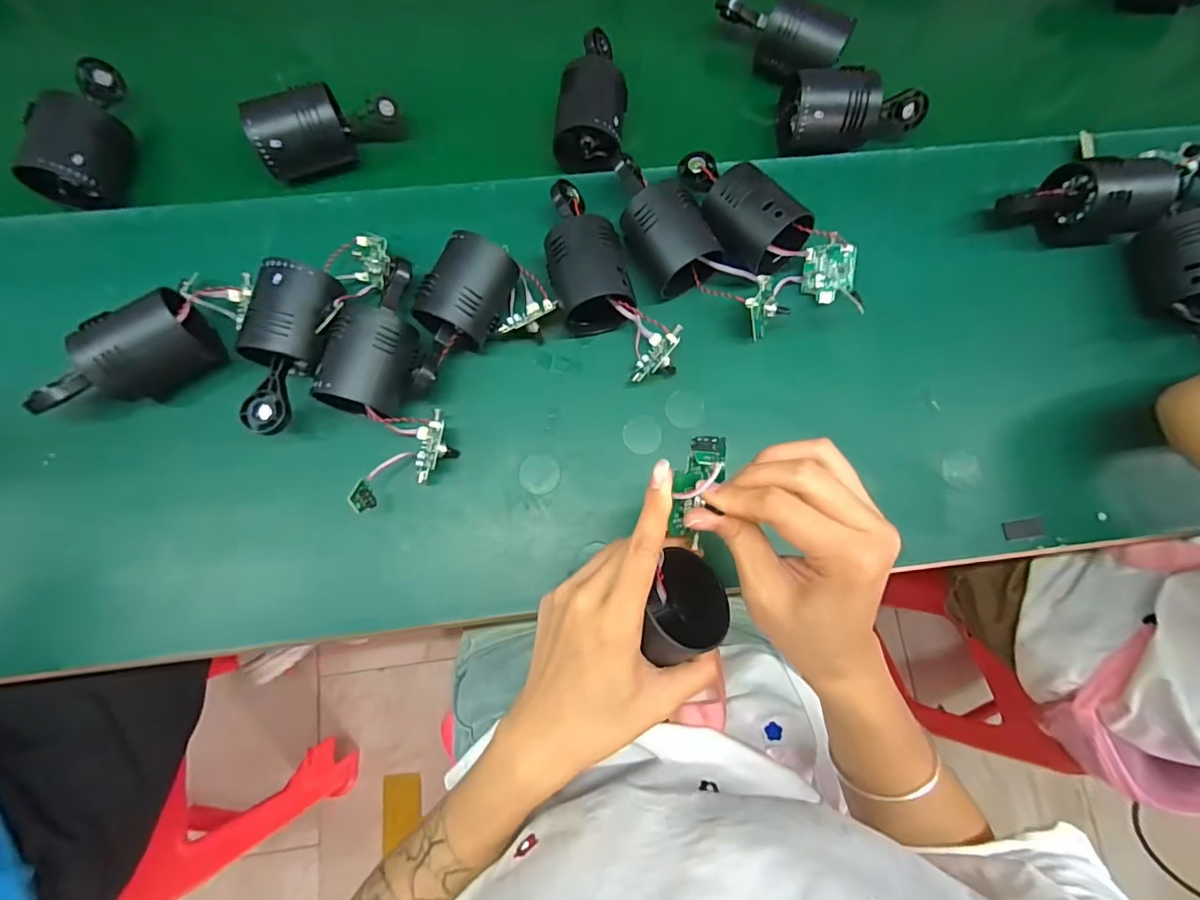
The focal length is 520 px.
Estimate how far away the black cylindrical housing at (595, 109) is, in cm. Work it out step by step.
Endpoints: (600, 27), (584, 173)
Actual size ≈ 12.0 cm
Apparent size = √((600 - 584)² + (173 - 27)²) = 147 px
Depth = focal length × actual size / apparent size = 520 × 12.0 / 147 = 42.4 cm
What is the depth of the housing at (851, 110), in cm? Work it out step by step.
Endpoints: (776, 114), (929, 103)
Actual size ≈ 12.7 cm
Apparent size = √((929 - 776)² + (114 - 103)²) = 153 px
Depth = focal length × actual size / apparent size = 520 × 12.7 / 153 = 43.2 cm
